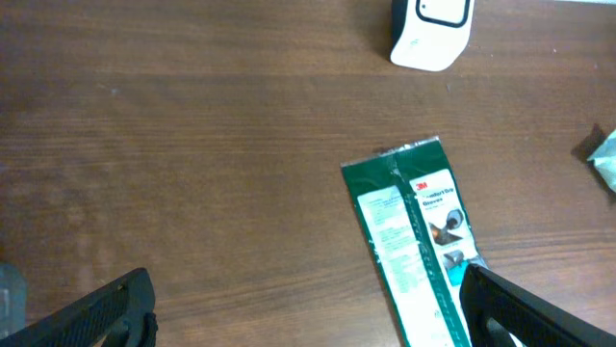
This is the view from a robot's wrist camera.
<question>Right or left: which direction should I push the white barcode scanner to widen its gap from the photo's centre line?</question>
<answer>Right</answer>
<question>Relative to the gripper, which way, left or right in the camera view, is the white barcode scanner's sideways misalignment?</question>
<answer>Right</answer>
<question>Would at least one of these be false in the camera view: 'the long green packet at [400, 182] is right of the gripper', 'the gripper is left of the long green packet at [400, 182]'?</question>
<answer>No</answer>
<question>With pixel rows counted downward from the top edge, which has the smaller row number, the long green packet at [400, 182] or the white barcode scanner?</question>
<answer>The white barcode scanner</answer>
